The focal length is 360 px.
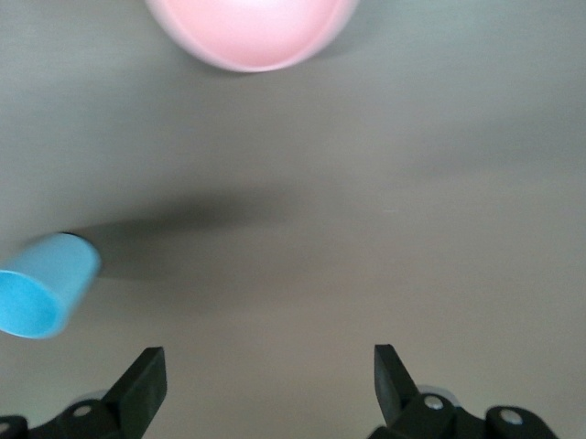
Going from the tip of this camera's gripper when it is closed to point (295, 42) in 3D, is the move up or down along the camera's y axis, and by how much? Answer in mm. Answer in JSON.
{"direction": "up", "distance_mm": 189}

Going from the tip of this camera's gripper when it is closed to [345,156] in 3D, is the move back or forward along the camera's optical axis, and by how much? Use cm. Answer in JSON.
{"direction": "forward", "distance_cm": 16.2}

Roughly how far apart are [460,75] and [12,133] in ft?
1.314

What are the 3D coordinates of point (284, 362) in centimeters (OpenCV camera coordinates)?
(-1.4, 18.3, 45.7)

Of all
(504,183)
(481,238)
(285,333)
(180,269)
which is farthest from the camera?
(285,333)

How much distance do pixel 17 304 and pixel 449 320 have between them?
1.479 feet

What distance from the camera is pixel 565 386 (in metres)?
0.459

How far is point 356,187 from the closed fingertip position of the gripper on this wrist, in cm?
21.0

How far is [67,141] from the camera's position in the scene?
12.91 inches

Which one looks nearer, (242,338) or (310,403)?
(242,338)

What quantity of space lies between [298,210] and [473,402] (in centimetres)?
37.8

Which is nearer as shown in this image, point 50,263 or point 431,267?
point 50,263

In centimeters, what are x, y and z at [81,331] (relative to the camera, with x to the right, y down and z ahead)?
(-27.1, 14.0, 44.4)

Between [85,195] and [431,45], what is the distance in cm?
34.7

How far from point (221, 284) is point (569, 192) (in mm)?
364

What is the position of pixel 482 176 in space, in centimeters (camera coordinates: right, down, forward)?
(17.4, -4.2, 32.8)

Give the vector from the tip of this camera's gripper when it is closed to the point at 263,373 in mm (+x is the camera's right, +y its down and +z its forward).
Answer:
(-32, 143, 305)

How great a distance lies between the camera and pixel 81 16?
0.279 meters

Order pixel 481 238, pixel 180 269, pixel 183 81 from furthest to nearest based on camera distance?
pixel 180 269 → pixel 481 238 → pixel 183 81

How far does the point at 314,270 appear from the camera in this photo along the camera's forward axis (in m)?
0.387

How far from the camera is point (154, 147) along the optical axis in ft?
1.076

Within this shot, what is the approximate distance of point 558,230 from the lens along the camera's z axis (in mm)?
351

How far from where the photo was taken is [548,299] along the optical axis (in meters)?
0.393

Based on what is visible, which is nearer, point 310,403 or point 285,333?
point 285,333

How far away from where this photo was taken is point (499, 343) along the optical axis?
42.8 cm

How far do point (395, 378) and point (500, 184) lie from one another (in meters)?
0.279

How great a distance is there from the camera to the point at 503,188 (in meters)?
0.333
